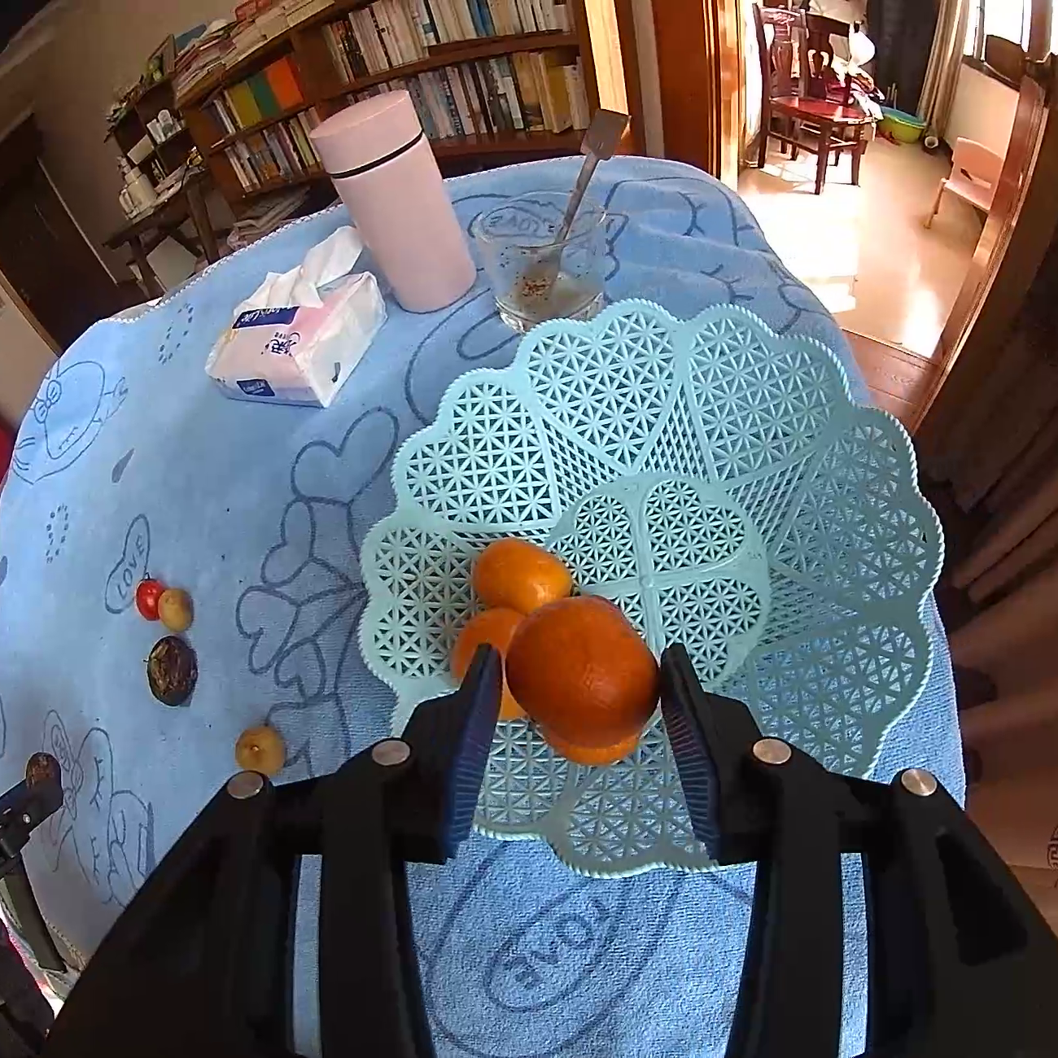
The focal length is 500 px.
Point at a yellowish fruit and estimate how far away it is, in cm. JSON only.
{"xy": [258, 751], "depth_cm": 18.4}
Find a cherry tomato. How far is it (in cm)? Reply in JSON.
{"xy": [150, 589], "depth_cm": 23.3}
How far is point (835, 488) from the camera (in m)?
0.177
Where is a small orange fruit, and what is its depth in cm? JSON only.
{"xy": [516, 574], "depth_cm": 19.1}
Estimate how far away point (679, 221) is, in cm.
30.8
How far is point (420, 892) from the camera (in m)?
0.169
